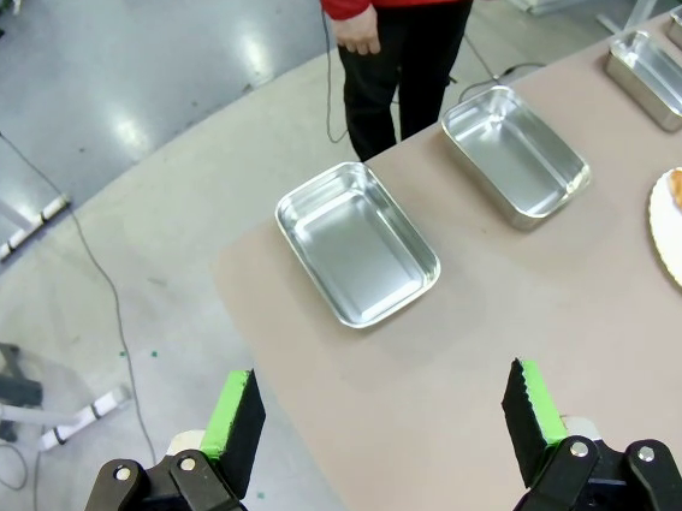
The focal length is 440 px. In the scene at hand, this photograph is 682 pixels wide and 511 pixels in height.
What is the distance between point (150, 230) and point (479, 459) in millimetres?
1564

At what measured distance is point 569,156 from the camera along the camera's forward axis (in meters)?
0.51

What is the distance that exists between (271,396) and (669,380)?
116.6 centimetres

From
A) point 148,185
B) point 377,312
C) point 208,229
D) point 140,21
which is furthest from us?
point 140,21

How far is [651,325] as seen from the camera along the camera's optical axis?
454mm

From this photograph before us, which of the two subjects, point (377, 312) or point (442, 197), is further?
point (442, 197)

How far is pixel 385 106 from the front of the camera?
1183mm

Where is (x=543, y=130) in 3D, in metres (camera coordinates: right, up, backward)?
(0.269, 0.168, -0.524)

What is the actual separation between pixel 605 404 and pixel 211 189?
5.139ft

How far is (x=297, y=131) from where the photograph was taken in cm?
173.1

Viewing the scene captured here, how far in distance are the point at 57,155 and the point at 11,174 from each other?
1.070 feet

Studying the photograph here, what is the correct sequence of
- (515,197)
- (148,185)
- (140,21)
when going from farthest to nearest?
(140,21), (148,185), (515,197)

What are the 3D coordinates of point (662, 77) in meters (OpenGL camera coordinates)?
(0.578, 0.327, -0.589)

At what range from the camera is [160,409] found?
1.37 metres

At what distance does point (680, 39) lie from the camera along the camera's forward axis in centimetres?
60.2

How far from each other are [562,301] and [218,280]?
1.411ft

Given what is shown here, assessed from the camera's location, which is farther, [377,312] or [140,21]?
[140,21]

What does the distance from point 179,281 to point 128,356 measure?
0.35 meters

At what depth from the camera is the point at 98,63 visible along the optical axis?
6.892ft

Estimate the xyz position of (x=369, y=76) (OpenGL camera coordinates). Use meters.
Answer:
(0.070, 0.446, -1.023)

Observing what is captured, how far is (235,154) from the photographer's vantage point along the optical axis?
1.73 metres

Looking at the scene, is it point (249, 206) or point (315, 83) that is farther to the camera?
point (315, 83)

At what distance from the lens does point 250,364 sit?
55.15 inches
